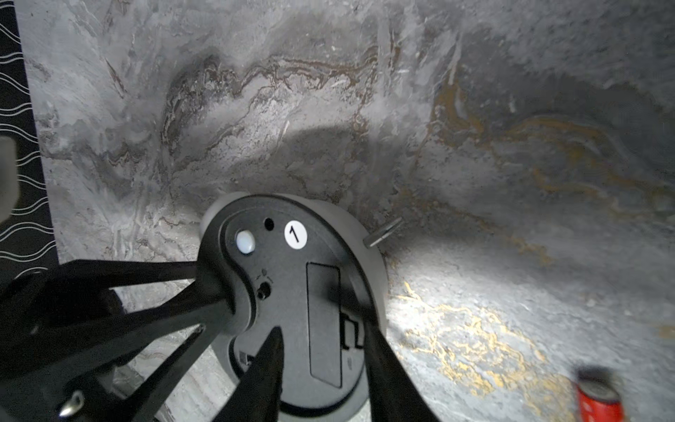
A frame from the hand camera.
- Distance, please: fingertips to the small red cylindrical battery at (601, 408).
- roughly 4.8 in
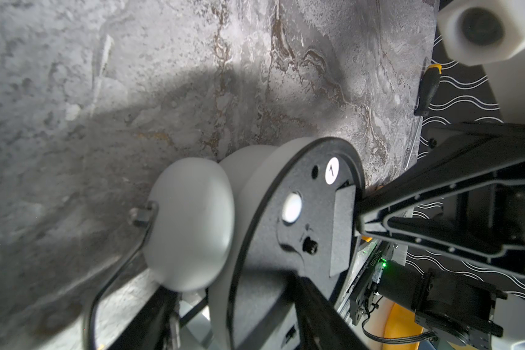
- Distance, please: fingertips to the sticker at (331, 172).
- roughly 2.7 in
